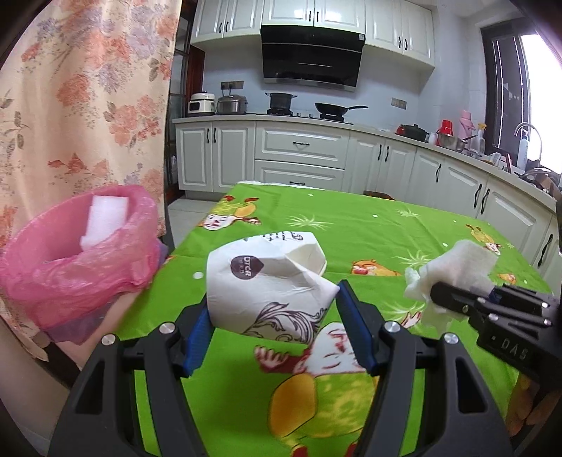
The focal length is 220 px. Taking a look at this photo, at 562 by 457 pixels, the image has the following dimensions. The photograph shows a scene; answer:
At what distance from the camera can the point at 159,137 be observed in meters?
0.55

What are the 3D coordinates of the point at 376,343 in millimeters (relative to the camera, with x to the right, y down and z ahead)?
(36, 42, 68)

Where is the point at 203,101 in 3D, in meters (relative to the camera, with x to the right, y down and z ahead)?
(-0.699, -1.186, 1.638)

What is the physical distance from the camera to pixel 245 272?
98 millimetres

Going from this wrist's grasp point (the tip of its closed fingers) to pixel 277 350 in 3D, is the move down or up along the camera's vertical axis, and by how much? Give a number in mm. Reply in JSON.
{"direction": "down", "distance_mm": 64}

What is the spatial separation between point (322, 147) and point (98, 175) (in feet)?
5.04

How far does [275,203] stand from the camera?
0.42 m

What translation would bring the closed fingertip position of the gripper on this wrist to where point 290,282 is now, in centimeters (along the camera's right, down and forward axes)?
(0.5, -1.1, -3.0)

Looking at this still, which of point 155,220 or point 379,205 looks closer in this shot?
point 155,220

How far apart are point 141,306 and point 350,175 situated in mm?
1705

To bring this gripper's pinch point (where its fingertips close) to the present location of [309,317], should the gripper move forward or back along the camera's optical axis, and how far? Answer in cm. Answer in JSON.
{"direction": "back", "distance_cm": 3.5}

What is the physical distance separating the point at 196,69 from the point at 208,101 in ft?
2.01

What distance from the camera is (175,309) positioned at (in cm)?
18.6

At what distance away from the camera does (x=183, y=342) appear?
0.228 feet

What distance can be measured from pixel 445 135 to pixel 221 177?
1.78 m

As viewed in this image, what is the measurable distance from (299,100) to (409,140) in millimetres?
1115

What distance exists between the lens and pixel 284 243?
11.5cm

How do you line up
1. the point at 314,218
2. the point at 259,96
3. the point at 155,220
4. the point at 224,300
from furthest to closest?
the point at 259,96 > the point at 314,218 > the point at 155,220 > the point at 224,300

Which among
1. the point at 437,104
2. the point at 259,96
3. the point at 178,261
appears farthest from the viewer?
the point at 259,96

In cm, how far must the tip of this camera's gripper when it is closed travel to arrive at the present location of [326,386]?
9.1

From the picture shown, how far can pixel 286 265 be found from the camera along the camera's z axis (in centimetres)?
10.2

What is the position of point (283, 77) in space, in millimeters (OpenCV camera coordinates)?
(32, -1481, 1700)

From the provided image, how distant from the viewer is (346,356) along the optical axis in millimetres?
155

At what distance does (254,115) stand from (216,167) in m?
0.56

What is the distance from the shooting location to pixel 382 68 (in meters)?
1.54

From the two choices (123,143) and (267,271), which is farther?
(123,143)

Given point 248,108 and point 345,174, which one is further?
point 248,108
